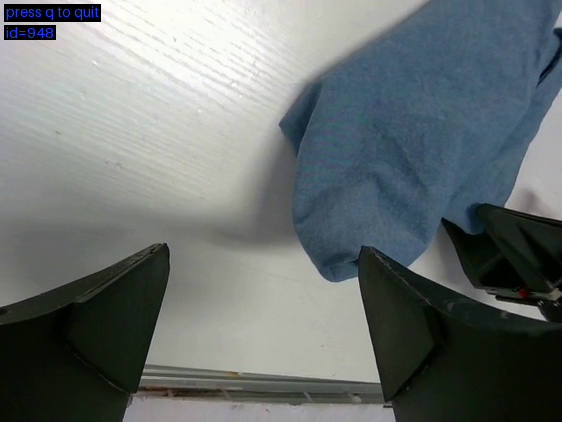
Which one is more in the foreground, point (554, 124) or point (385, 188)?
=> Point (385, 188)
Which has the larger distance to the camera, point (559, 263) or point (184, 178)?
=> Point (559, 263)
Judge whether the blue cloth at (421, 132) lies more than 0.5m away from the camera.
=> No
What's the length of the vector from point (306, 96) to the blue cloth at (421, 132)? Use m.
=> 0.083m
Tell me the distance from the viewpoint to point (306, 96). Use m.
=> 0.231m
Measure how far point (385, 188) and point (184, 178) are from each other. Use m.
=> 0.134m
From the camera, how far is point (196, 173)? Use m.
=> 0.225m
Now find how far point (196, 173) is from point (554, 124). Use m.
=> 0.399m
